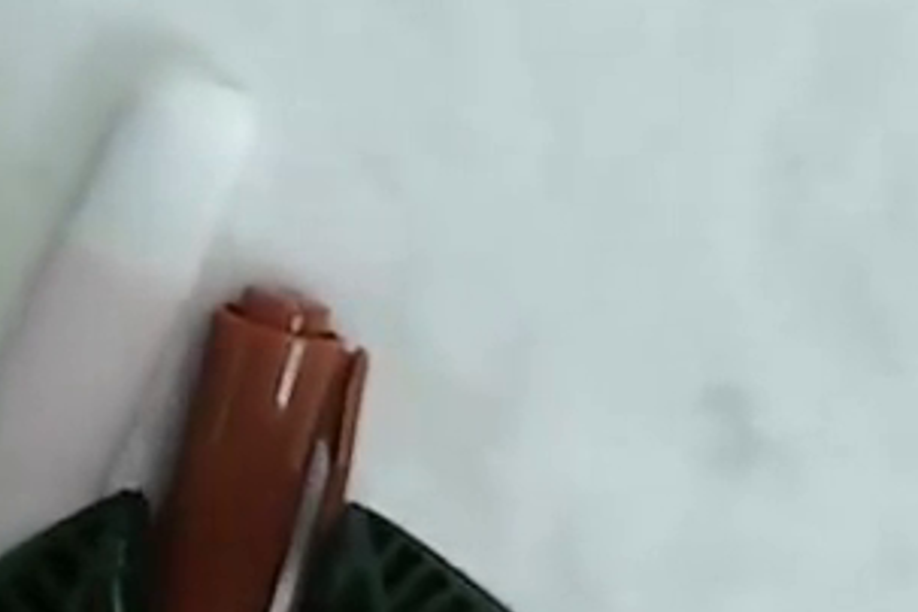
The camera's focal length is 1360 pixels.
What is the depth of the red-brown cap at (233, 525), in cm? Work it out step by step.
Real span ≈ 1.4 cm
Edges: (162, 505), (305, 545)
Span in the image = √((305 - 162)² + (545 - 505)²) = 148 px
Distance = focal length · real span / span in the image = 1360 · 1.4 / 148 = 12.9 cm
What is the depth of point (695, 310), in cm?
11.9
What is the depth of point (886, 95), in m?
0.112
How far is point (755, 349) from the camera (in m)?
0.120
